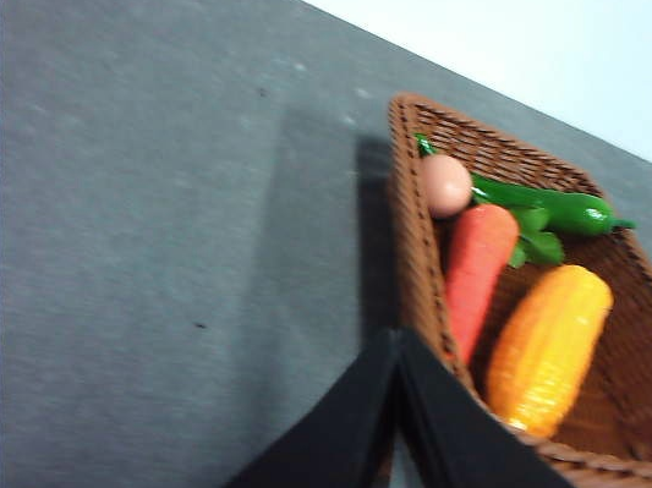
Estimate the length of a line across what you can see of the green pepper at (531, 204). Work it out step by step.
True size: about 12.2 cm
Edge pixels: (474, 194), (634, 224)
Size in the image = sqrt((634 - 474)^2 + (224 - 194)^2) = 163 px
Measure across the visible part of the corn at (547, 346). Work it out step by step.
True size: about 4.5 cm
Edge pixels: (504, 328), (588, 364)
Size in the image = sqrt((588 - 504)^2 + (364 - 328)^2) = 91 px
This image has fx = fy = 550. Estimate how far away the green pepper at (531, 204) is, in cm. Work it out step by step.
Depth = focal length * true size / size in the image = 550 * 12.2 / 163 = 41.2 cm
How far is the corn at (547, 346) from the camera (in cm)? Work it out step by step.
Depth = focal length * true size / size in the image = 550 * 4.5 / 91 = 27.2 cm
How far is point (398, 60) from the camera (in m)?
0.688
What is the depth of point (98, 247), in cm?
26.1
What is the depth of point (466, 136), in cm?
44.4
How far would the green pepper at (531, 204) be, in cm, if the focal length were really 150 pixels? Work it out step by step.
Depth = focal length * true size / size in the image = 150 * 12.2 / 163 = 11.2 cm
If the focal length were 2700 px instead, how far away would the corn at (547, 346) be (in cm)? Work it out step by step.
Depth = focal length * true size / size in the image = 2700 * 4.5 / 91 = 133.5 cm
